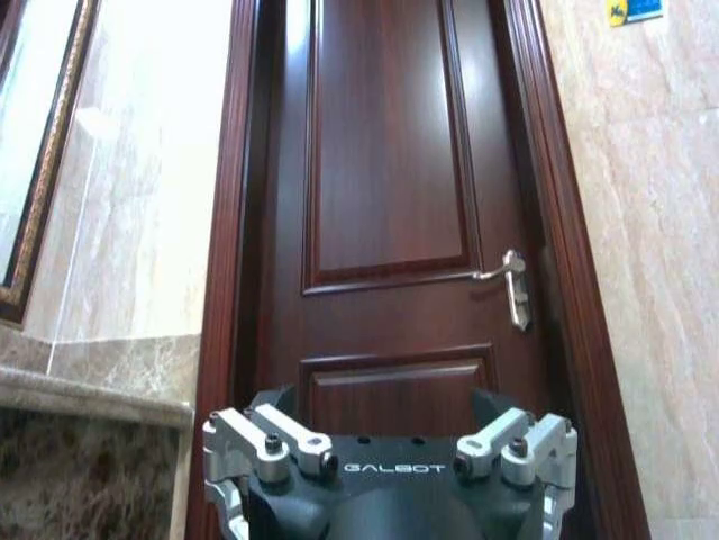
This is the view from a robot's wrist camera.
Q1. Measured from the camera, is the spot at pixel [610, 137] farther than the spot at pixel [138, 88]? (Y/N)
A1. N

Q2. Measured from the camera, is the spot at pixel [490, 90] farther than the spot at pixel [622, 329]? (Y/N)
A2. Y

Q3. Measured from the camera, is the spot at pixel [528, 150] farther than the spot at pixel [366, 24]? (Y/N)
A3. N

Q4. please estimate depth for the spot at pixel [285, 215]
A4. 101.4 cm

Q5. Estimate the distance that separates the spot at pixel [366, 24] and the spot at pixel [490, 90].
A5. 42.4 cm

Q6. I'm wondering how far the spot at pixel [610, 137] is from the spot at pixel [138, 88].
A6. 127.0 cm

